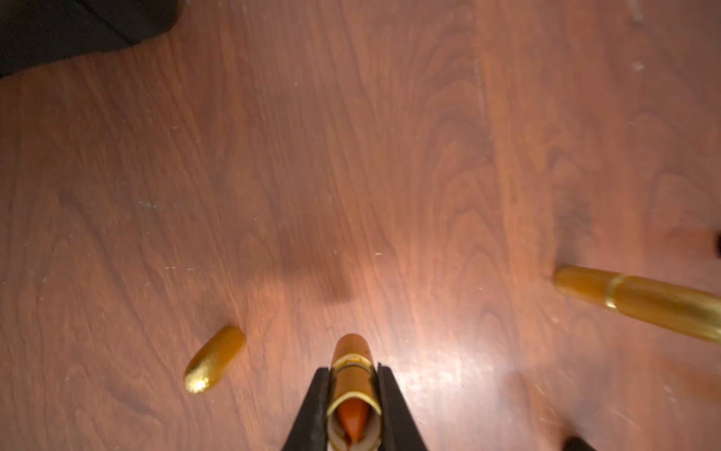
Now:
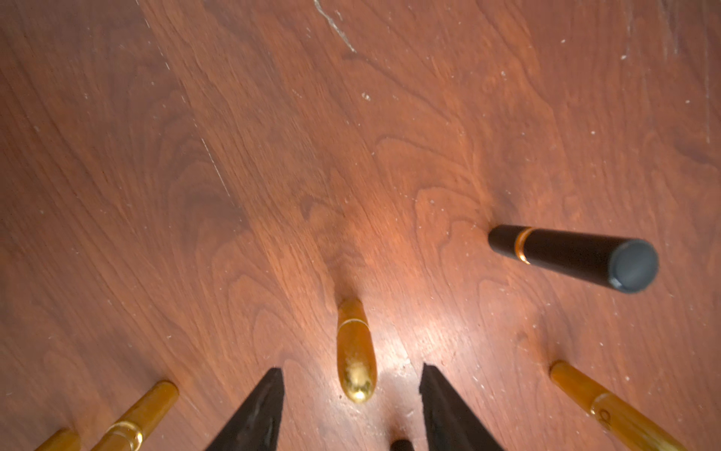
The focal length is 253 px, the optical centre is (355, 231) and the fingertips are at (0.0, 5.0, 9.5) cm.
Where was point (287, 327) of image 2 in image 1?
[498, 278]
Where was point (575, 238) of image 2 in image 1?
out of view
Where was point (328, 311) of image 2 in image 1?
[543, 272]
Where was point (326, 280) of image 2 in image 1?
[551, 240]
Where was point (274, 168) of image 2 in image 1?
[534, 109]
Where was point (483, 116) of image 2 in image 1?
out of view
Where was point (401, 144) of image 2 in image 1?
[658, 123]
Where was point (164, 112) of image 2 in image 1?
[447, 23]
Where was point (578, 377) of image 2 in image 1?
out of view
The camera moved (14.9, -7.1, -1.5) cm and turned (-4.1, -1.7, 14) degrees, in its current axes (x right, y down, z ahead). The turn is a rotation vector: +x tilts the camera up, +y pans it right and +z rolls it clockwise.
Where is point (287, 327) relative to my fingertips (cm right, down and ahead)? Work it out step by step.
Same point in image 1: (498, 278)
Lens distortion: small
Corrected for the turn = (498, 278) rotated by (4.1, 1.7, -14) degrees = (512, 223)
Parallax in x = 512 − 287 = 225 px
Pixels from centre = 512 − 355 = 157 px
Depth = (focal length × move right − pixels from centre × move ahead) ÷ parallax = (253 × 14.9 − 157 × (-1.5)) ÷ 225 = (3769.7 − (-235.5)) ÷ 225 = 4005.2 ÷ 225 = 17.8 cm
Right of the camera ≈ -4.8 cm
Down from the camera ≈ 6.3 cm
From the fingertips = (right, down, depth) − fingertips = (-4.8, 6.3, 17.8) − (0.0, 5.0, 9.5) = (-4.8, 1.3, 8.3) cm
Would closing now pinch that exact spot? no
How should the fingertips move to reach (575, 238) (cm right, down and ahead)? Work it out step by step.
Same point in image 1: out of view, so can't triangulate
Estimated depth ≈ 11.9 cm
Right of the camera = (x − centre x) × depth ÷ focal length = (575 − 355) × 11.9 ÷ 253 = 10.3 cm
Down from the camera = (y − centre y) × depth ÷ focal length = (238 − 231) × 11.9 ÷ 253 = 0.3 cm
From the fingertips = (right, down, depth) − fingertips = (10.3, 0.3, 11.9) − (0.0, 5.0, 9.5) = (10.3, -4.7, 2.4) cm
Would closing now pinch that exact spot? no
